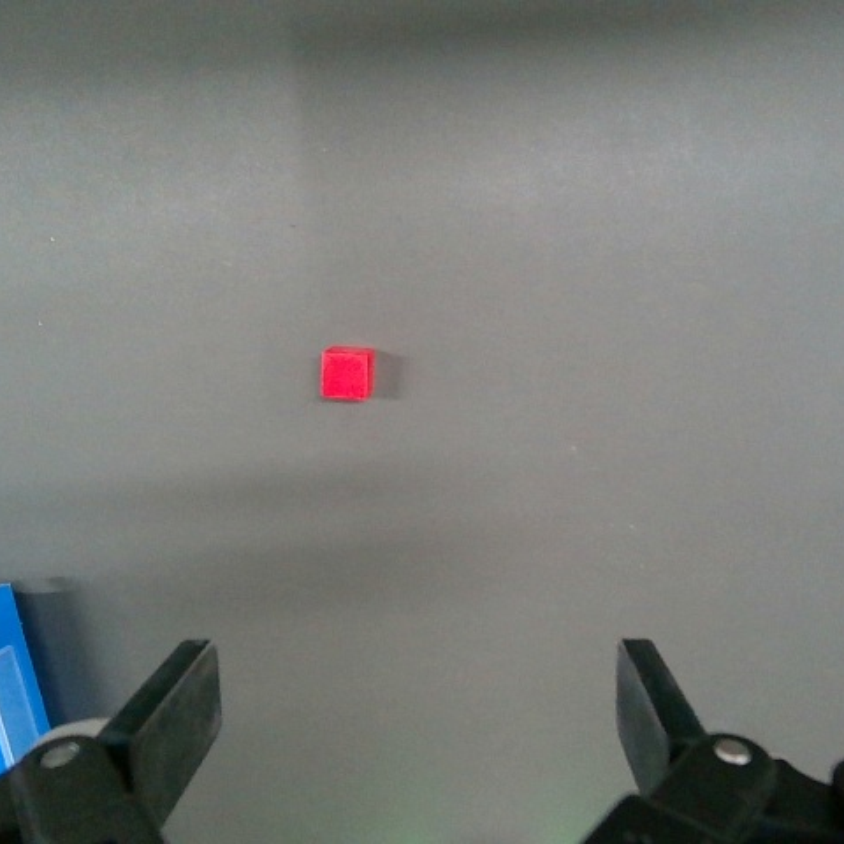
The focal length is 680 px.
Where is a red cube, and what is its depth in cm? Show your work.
Location: (345, 364)
Endpoints: (320, 373), (373, 373)
Apparent span = 373 − 320 = 53 px
Physical span ≈ 4.1 cm
Depth = focal length × physical span / apparent span = 680 × 4.1 / 53 = 52.6 cm
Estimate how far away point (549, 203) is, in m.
0.525
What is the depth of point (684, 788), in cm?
9.7
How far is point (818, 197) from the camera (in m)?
0.517
